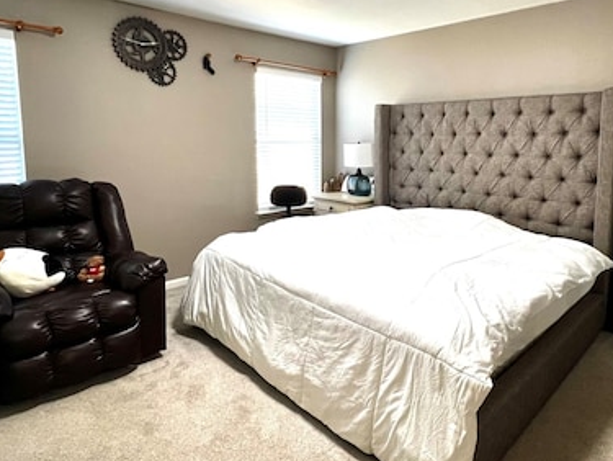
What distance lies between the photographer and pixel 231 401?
2.29m

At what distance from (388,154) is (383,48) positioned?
1.08 m

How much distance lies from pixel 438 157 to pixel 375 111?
32.2 inches

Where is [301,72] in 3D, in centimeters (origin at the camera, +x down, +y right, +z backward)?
(-165, -3, -418)

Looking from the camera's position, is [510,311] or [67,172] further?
[67,172]

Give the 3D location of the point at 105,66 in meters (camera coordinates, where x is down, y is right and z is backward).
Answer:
(-1.24, -1.47, -3.16)

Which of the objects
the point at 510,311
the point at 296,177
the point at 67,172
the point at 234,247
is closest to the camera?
the point at 510,311

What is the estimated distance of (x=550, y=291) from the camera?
1.86 m

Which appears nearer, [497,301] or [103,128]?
[497,301]

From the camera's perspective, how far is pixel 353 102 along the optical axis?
434 cm

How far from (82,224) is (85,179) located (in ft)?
1.65

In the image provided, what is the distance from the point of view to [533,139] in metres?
2.85

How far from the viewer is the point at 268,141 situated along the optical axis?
13.6ft

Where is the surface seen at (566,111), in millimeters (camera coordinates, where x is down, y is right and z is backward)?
(-823, 1800, -2642)

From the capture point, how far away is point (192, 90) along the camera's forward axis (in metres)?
3.58

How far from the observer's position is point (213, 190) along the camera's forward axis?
3895mm

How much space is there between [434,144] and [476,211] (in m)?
0.70

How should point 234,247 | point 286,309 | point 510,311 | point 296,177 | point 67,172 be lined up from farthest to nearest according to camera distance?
point 296,177
point 67,172
point 234,247
point 286,309
point 510,311

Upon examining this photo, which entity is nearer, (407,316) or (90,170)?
(407,316)

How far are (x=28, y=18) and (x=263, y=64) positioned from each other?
179cm

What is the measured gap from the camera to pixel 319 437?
201 cm

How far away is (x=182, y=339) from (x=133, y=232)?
3.50 feet

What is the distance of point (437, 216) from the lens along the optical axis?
3.12 m
